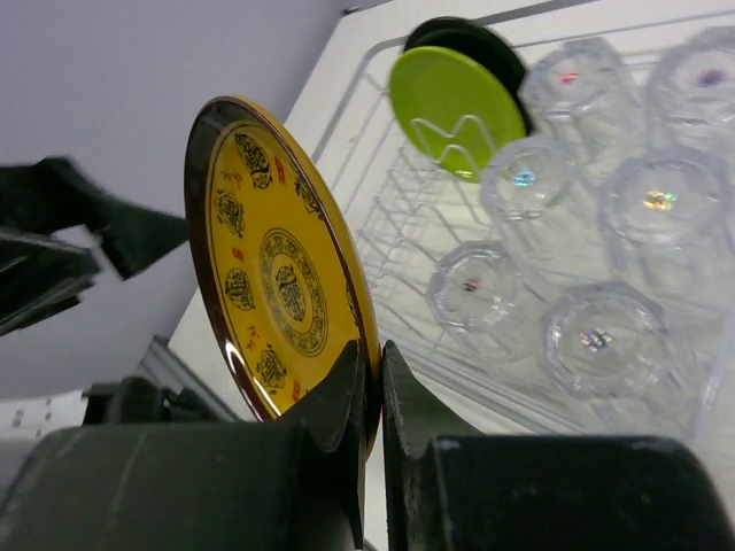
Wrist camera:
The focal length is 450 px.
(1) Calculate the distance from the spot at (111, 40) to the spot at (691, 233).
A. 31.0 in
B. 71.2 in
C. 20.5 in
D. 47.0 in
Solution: A
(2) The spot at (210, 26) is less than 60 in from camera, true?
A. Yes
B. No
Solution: A
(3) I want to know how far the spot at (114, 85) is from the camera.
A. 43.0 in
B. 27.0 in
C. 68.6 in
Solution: B
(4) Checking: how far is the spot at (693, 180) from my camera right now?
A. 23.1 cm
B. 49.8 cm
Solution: A
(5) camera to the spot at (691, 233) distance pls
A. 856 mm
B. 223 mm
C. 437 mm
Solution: B
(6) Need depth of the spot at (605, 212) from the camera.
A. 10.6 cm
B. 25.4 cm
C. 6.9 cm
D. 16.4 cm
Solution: B
